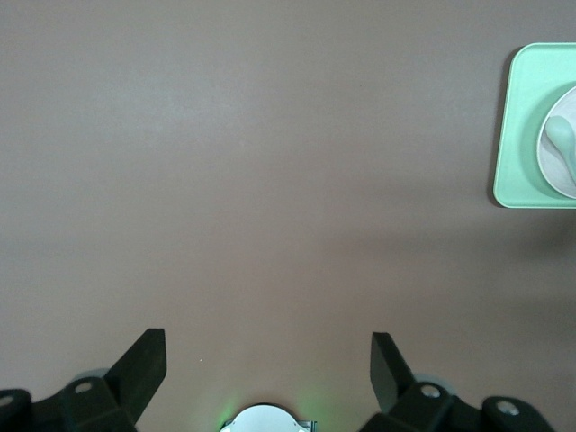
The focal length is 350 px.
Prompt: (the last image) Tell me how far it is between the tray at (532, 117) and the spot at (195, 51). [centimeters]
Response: 57.0 cm

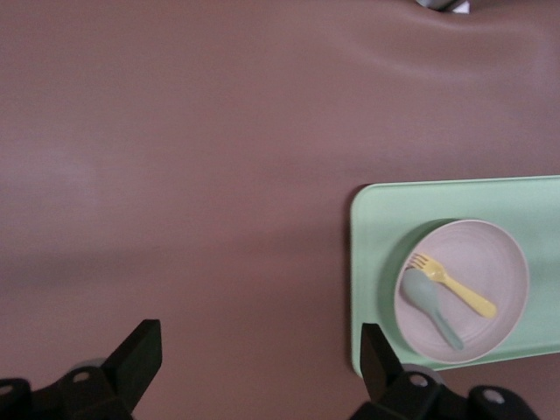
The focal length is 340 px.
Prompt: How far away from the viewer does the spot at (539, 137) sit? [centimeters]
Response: 46.7 cm

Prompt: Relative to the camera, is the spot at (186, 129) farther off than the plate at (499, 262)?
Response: No

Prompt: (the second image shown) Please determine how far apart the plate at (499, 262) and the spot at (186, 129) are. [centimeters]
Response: 44.3 cm

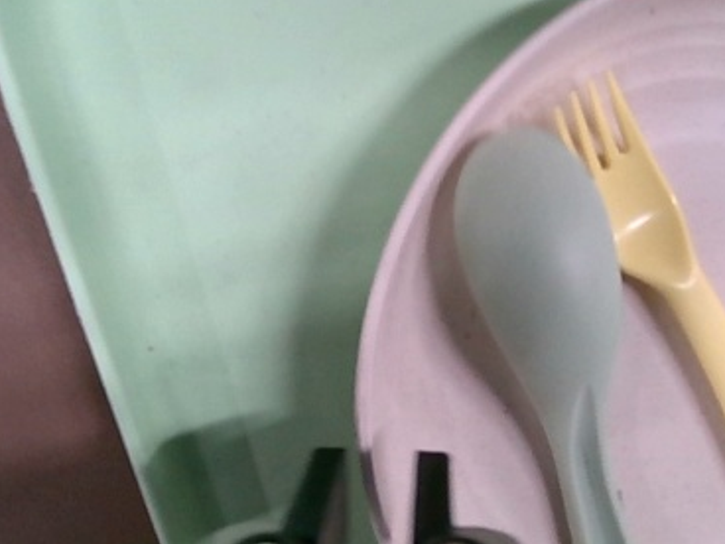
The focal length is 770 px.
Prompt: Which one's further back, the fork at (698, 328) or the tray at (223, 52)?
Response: The fork

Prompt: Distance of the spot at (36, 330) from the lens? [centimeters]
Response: 17.2 cm

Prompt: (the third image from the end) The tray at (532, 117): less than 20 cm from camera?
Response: No

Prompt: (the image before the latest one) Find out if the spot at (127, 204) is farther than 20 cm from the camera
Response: Yes

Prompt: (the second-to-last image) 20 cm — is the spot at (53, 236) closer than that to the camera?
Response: No

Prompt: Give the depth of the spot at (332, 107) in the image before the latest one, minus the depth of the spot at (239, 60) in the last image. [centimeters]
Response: 25.1 cm

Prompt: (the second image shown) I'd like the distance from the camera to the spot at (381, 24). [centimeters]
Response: 41.2 cm

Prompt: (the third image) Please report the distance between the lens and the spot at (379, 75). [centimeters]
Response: 17.0 cm

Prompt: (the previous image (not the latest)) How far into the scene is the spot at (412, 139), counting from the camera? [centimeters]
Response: 43.5 cm

